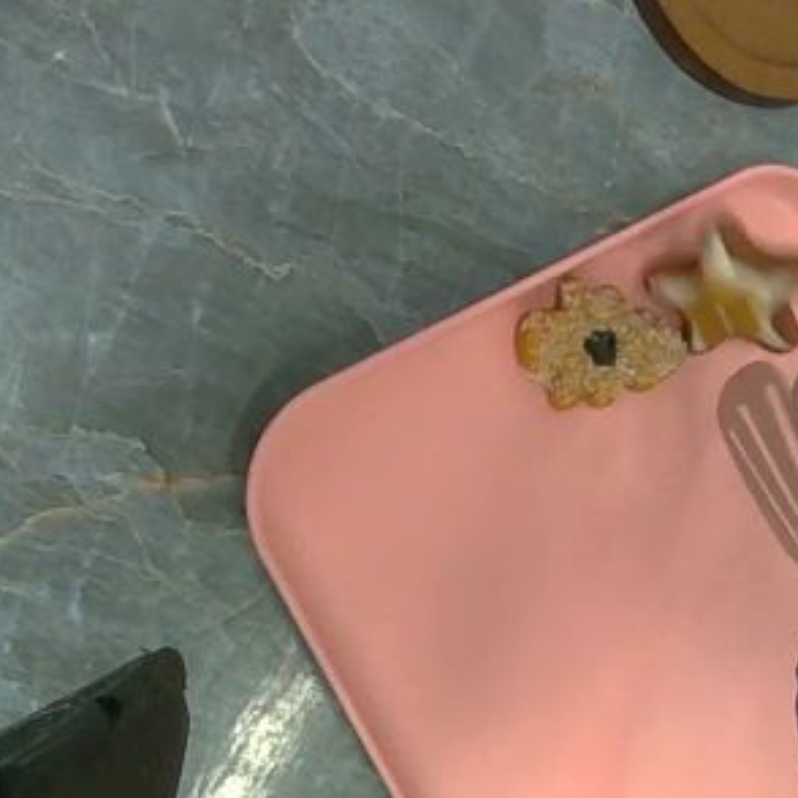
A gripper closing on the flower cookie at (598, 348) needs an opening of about 1.5 inches.
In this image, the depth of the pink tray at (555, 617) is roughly 13.3 inches.
